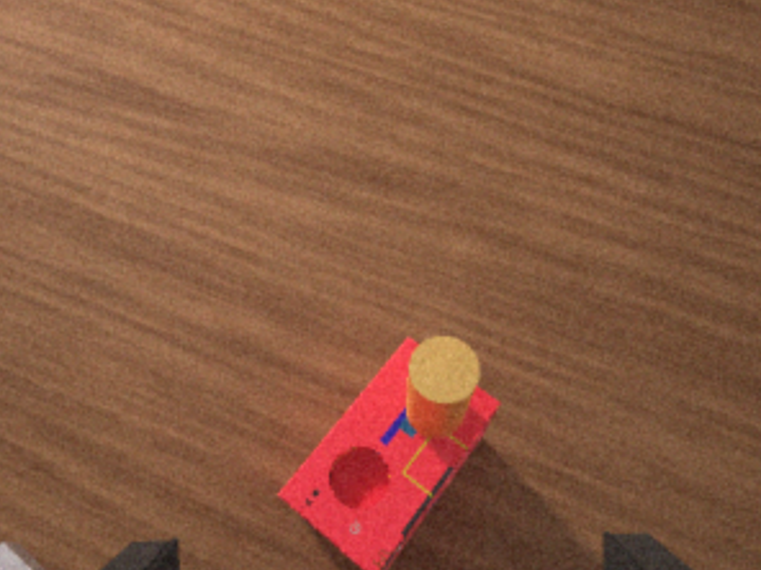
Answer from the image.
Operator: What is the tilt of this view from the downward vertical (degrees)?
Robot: 27
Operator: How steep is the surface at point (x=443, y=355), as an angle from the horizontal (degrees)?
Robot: 0
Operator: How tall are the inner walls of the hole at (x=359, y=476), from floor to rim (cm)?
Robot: 0.6
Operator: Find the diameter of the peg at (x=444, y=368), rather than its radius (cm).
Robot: 1.9
